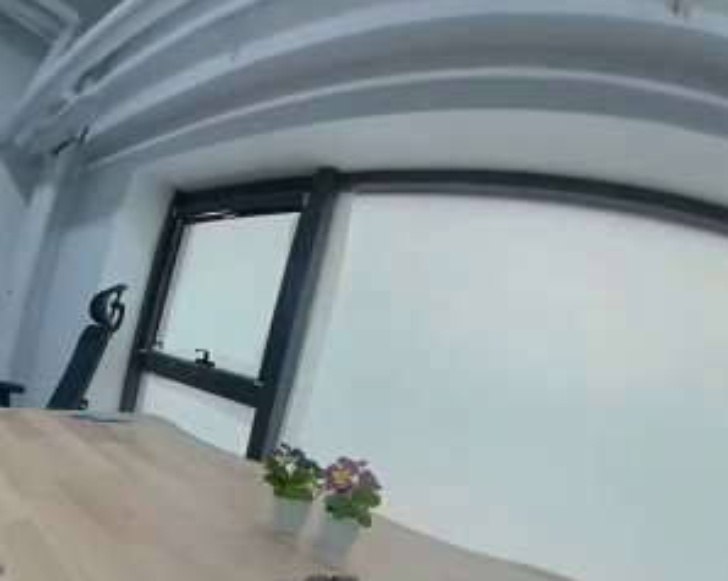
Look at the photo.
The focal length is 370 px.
Estimate the real-world distance between pixel (357, 479) and pixel (345, 198). I need it in cm. Round it. Write numbers in words.
Answer:
One hundred fifteen centimetres
Does the camera see pixel (345, 198) at a greater distance than pixel (89, 137)?
Answer:
Nope
Pixel (497, 250) — depth? I need it in cm. Round it. Write numbers in words.
Answer:
One hundred eighteen centimetres
Nearer to camera: pixel (357, 479), or pixel (157, 425)?
Answer:
Pixel (357, 479)
